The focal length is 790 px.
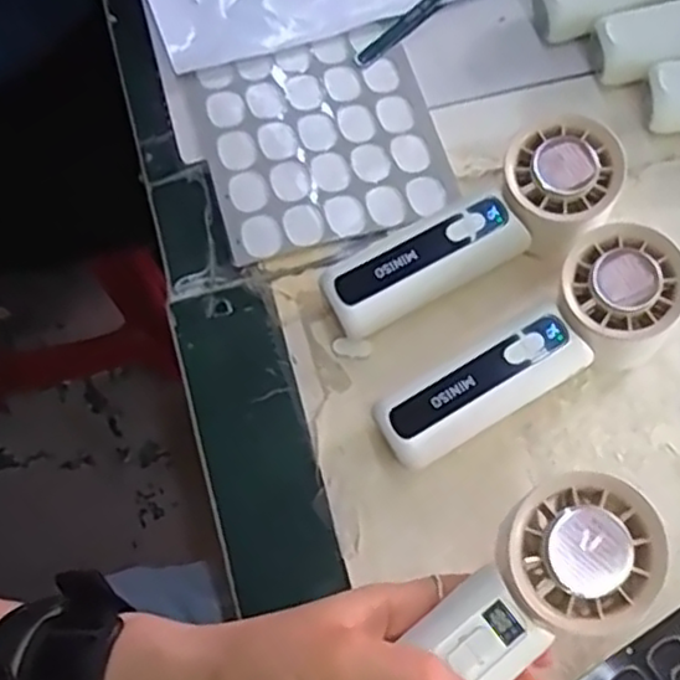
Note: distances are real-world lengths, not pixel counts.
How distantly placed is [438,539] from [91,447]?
916 mm

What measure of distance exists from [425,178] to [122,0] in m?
0.23

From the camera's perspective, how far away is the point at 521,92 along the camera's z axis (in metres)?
0.47

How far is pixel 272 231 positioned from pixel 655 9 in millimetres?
262

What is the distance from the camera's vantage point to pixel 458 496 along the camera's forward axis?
371mm

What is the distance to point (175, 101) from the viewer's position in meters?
0.48

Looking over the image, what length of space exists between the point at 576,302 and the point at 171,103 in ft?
0.88

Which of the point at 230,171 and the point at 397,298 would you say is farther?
the point at 230,171

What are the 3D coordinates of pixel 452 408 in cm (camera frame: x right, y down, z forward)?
(5.1, 3.1, 35.3)

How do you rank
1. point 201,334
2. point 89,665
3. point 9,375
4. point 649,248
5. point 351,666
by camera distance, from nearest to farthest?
point 351,666
point 89,665
point 649,248
point 201,334
point 9,375

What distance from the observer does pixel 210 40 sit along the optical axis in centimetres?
49.9

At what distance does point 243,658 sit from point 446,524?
130mm

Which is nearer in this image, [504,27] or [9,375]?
[504,27]

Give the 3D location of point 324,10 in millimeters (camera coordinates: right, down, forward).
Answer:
(-8, -203, 509)

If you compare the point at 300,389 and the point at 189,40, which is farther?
the point at 189,40

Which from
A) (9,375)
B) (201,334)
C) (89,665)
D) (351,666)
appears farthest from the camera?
(9,375)

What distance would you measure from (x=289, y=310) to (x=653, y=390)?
190 millimetres

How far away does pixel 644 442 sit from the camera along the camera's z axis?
37.4cm

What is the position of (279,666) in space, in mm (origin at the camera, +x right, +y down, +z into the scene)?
(-20, 111, 263)

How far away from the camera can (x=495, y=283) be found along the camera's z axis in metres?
0.41

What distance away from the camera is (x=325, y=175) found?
17.94 inches

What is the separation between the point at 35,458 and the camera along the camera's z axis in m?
1.18

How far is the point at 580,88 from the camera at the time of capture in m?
0.47
